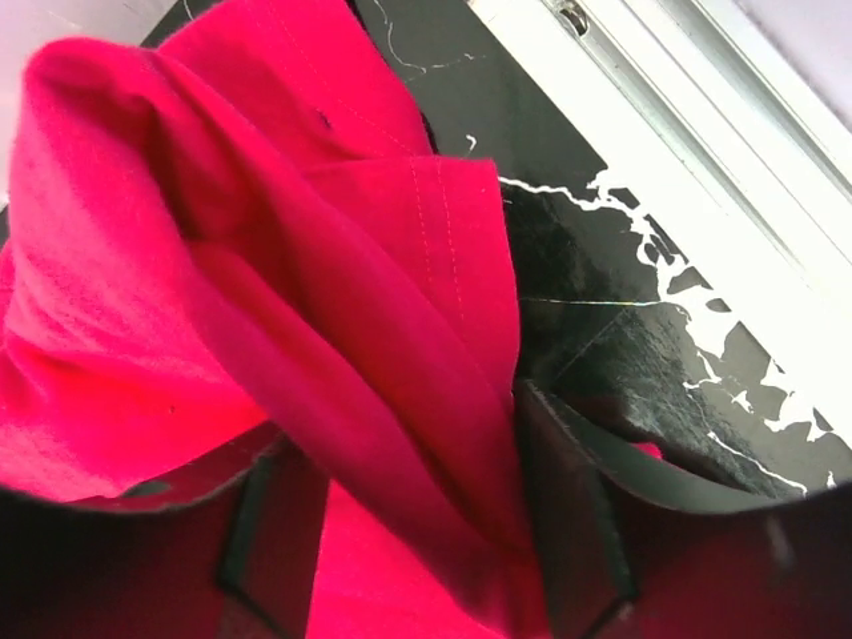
- L/R of the cloth at [321, 273] w.r.t. gripper: Left.
- the cloth at [321, 273] forward distance from tips along the gripper's pointing direction: 0.7 centimetres.
